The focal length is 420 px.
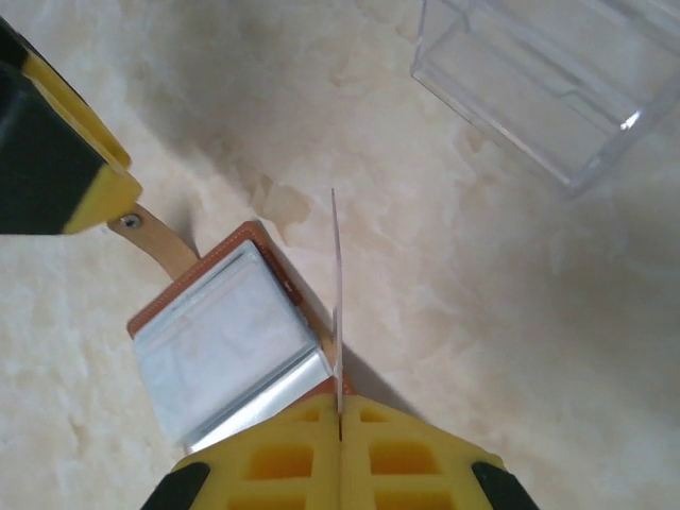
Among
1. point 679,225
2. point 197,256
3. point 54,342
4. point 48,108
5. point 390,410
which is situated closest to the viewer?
point 390,410

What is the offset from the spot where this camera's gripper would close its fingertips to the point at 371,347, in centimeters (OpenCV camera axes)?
(1.5, 0.9, 11.8)

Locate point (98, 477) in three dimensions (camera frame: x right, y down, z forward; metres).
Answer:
(-0.146, 0.132, 0.250)

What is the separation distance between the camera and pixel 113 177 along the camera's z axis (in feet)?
0.552

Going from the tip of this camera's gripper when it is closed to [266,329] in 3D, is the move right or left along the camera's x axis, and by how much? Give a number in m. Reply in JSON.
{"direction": "left", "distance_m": 0.039}

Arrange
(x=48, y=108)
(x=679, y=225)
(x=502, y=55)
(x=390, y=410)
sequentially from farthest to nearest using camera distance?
(x=502, y=55) > (x=679, y=225) > (x=48, y=108) > (x=390, y=410)

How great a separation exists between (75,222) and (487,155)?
188mm

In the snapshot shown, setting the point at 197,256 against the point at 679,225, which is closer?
the point at 679,225

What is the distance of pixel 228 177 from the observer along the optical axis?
251 millimetres

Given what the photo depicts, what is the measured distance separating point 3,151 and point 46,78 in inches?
2.51

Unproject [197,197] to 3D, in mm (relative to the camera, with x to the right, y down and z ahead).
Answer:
(-88, -38, 256)

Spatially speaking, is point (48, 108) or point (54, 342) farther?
point (54, 342)

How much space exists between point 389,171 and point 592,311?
0.116 m

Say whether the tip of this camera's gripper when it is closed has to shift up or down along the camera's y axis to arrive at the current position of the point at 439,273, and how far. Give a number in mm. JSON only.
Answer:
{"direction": "up", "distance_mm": 28}

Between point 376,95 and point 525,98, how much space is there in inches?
2.99

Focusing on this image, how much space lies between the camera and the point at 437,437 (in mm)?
71

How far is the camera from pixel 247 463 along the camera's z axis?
0.216 ft

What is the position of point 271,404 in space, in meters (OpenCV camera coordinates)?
(-0.034, 0.073, 0.209)

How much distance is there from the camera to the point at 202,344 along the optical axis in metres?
0.225

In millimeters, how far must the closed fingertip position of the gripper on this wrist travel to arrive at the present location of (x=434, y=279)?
124

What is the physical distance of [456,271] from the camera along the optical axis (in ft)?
0.668

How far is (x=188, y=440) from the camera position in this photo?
0.220 metres

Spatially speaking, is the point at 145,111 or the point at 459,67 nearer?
the point at 459,67

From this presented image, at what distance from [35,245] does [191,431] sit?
7.32 inches

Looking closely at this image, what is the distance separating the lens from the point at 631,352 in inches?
6.95

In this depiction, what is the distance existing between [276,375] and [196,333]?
0.054 m

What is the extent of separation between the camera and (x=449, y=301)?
203 millimetres
